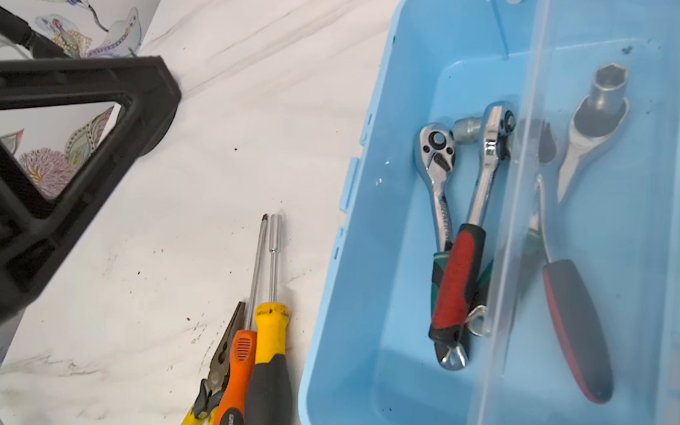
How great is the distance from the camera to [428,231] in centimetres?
28.2

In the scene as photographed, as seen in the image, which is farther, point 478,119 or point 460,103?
point 460,103

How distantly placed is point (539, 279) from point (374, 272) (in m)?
0.098

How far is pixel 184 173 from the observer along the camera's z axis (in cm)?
46.4

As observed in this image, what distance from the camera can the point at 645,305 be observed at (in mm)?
206

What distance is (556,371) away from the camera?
217 mm

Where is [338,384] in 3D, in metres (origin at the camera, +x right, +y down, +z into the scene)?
(-0.001, 0.094, 0.234)

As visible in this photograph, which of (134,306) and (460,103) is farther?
(134,306)

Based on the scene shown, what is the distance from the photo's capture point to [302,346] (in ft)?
1.009

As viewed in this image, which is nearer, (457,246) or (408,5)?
(457,246)

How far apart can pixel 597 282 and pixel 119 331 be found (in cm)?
44.4

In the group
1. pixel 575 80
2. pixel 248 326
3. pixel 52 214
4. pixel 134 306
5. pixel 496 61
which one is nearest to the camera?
pixel 52 214

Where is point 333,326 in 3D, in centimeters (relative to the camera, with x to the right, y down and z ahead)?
(-0.4, 6.0, 22.6)

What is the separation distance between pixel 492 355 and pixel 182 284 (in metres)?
0.334

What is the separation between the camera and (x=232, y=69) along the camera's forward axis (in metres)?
0.480

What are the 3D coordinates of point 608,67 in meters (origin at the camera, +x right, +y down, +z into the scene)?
(0.142, -0.071, 0.216)

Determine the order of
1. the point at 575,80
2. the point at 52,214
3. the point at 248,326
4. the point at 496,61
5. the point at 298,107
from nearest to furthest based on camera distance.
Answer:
the point at 52,214 < the point at 575,80 < the point at 496,61 < the point at 248,326 < the point at 298,107

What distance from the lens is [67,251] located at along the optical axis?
12.3 cm

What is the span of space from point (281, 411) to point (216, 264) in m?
0.160

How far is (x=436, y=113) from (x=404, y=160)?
0.053 metres

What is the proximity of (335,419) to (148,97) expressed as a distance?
17.6cm

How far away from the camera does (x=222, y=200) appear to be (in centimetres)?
41.4

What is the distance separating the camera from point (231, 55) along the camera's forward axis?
492mm
